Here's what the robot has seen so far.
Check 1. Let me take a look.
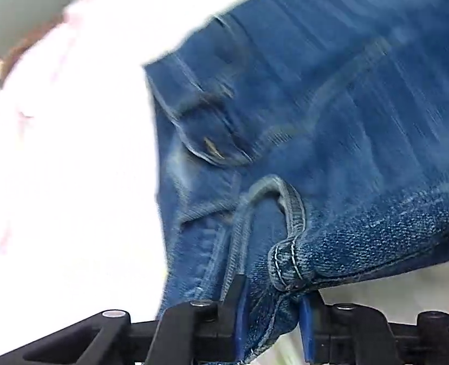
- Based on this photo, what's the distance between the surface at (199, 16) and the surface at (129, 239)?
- 10.9 inches
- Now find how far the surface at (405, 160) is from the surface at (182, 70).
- 9.4 inches
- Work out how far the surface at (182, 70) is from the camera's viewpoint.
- 14.9 inches
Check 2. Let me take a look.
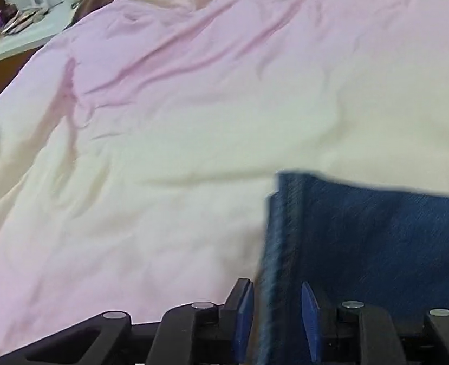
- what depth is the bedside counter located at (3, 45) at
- 36.9 inches
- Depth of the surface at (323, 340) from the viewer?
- 3.7 inches
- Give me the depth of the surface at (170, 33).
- 19.8 inches
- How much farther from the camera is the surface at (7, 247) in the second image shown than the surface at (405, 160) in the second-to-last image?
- 4.4 inches
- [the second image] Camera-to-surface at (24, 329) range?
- 10.4 inches
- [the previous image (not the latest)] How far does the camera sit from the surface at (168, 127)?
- 13.9 inches
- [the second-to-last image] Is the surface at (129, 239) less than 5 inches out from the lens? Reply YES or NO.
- NO
